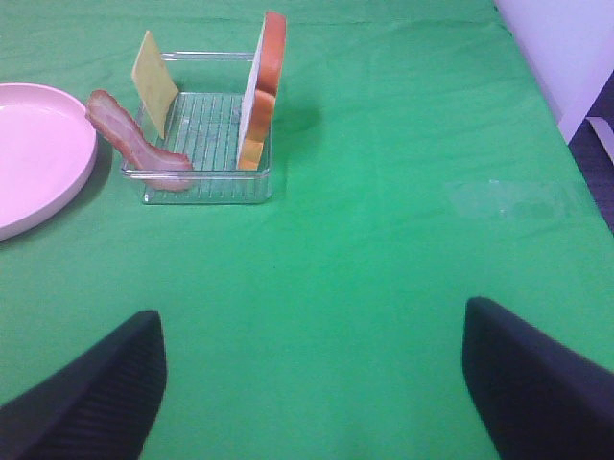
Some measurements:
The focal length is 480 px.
how far ahead of the gripper tips is the bacon at [106, 114] along its axis
I need it in cm. Reply in plain English.
Answer:
Looking down the gripper's axis, the fingertips are behind the bacon at [106, 114] by 32.2cm.
How much should the claw move across and up or down to aim at the bacon at [106, 114], in cm? Reply in plain English.
Answer:
Centering the claw on the bacon at [106, 114] means moving it 16.7cm to the left and 0.3cm up.
